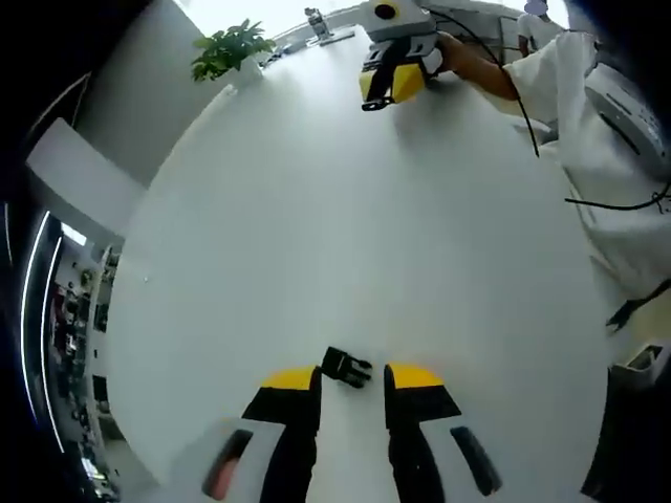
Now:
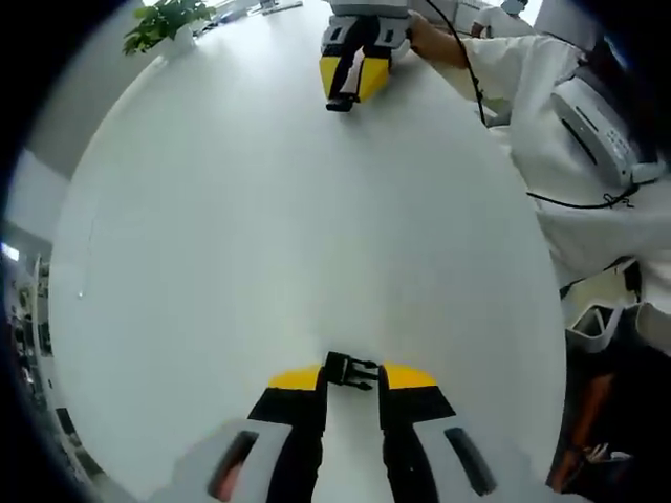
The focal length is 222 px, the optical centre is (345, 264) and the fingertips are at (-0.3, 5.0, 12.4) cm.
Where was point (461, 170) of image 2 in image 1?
[497, 177]
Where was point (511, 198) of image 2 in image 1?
[549, 204]
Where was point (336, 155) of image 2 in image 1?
[379, 166]
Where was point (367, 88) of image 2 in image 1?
[400, 89]
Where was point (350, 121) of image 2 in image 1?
[395, 135]
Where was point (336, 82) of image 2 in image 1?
[372, 89]
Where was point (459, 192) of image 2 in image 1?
[493, 198]
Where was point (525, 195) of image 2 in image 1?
[566, 201]
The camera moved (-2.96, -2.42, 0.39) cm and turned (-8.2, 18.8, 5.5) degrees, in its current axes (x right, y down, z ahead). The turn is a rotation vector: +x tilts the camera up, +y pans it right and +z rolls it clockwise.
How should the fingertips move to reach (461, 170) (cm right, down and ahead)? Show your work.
In image 1: (497, 177)
Lens distortion: too large to triangulate
Depth ≈ 15.8 cm
Right of the camera ≈ 9.9 cm
Down from the camera ≈ -8.0 cm
From the fingertips = (right, down, depth) - fingertips = (9.9, -8.0, 15.8) - (-0.3, 5.0, 12.4) = (10.2, -13.0, 3.4) cm
Between the fingers? no
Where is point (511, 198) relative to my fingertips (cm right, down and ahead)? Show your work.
In image 1: (549, 204)
Lens distortion: too large to triangulate
Depth ≈ 15.1 cm
Right of the camera ≈ 14.7 cm
Down from the camera ≈ -5.8 cm
From the fingertips = (right, down, depth) - fingertips = (14.7, -5.8, 15.1) - (-0.3, 5.0, 12.4) = (15.0, -10.8, 2.7) cm
Between the fingers? no
